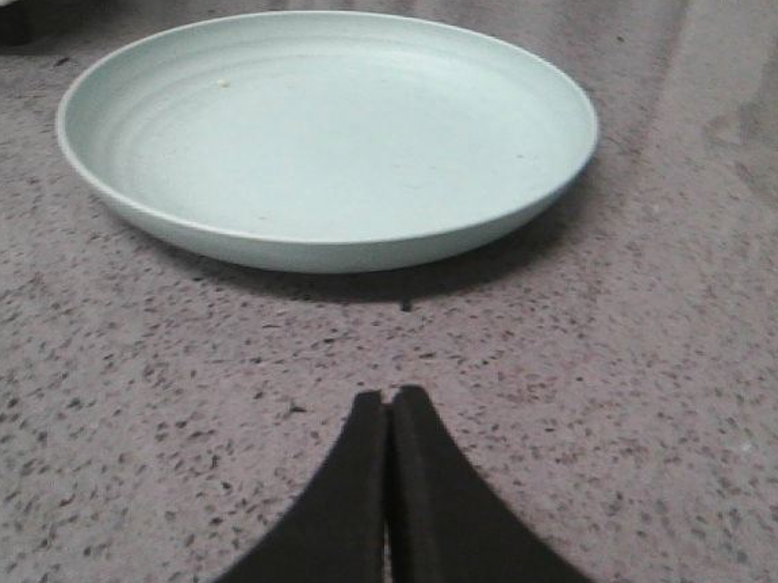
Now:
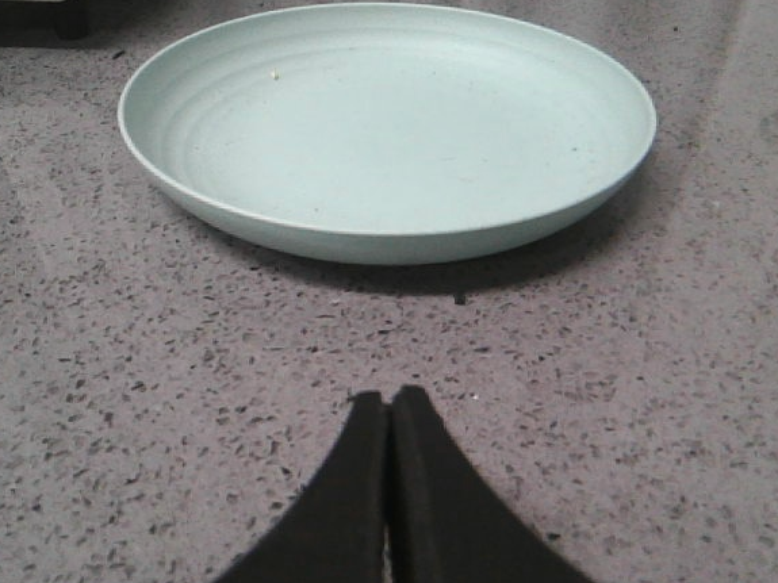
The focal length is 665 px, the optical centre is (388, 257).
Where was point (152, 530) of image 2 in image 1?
[86, 553]
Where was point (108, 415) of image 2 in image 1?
[42, 435]
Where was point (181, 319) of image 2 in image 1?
[121, 333]
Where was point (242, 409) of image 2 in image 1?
[183, 423]
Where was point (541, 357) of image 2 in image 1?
[485, 361]
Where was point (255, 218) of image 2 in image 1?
[195, 228]
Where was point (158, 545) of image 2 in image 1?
[93, 568]
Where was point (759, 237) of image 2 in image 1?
[695, 239]
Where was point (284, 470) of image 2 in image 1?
[225, 484]
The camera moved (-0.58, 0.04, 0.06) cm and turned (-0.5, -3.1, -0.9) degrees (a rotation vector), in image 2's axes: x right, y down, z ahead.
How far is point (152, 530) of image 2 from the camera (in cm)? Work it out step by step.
Match in image 1: (86, 553)
Lens distortion: small
With the camera's turn undone = (86, 553) rotated by (0.5, 3.1, 0.9) degrees = (125, 535)
Shift in x = 125 - 152 = -27 px
Pixels from centre = 125 - 388 = -263 px
Depth = (focal length * move right - pixels from centre * move ahead) / shift = (665 * (-0.58) - (-263) * 0.06) / (-27) = (-385.7 - (-15.78)) / (-27) = -369.92 / (-27) = 13.7 cm
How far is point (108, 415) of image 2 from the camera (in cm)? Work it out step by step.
Match in image 1: (42, 435)
Lens distortion: small
With the camera's turn undone = (42, 435) rotated by (0.5, 3.1, 0.9) degrees = (85, 419)
Shift in x = 85 - 108 = -23 px
Pixels from centre = 85 - 388 = -303 px
Depth = (focal length * move right - pixels from centre * move ahead) / shift = (665 * (-0.58) - (-303) * 0.06) / (-23) = (-385.7 - (-18.18)) / (-23) = -367.52 / (-23) = 16.0 cm
